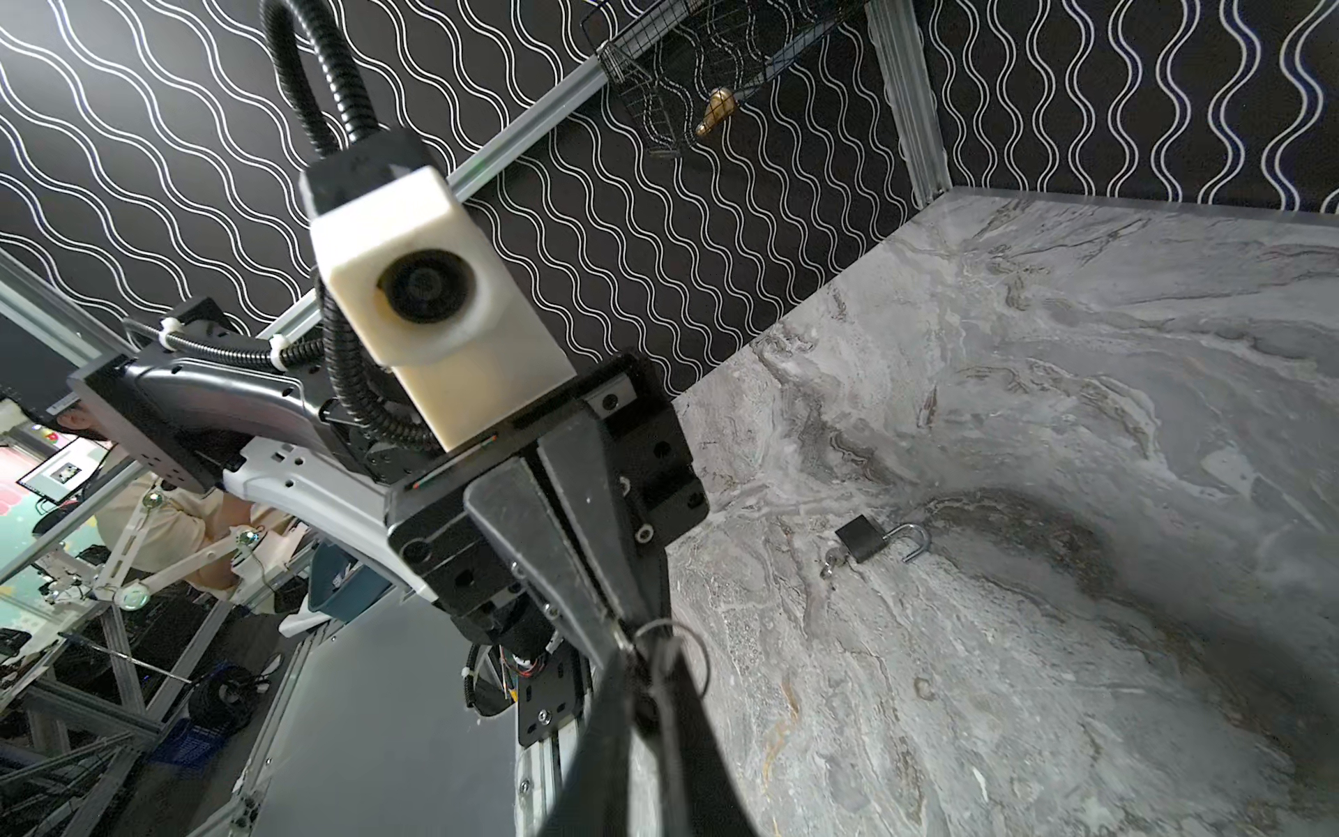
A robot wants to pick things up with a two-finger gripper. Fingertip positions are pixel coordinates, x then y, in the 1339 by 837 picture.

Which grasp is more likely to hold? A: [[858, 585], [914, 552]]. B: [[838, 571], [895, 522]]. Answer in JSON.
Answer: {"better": "B", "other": "misses"}

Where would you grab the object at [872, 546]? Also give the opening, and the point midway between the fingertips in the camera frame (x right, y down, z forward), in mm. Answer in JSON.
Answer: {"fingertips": [[838, 559], [888, 524]], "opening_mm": 50, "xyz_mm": [183, 107, 396]}

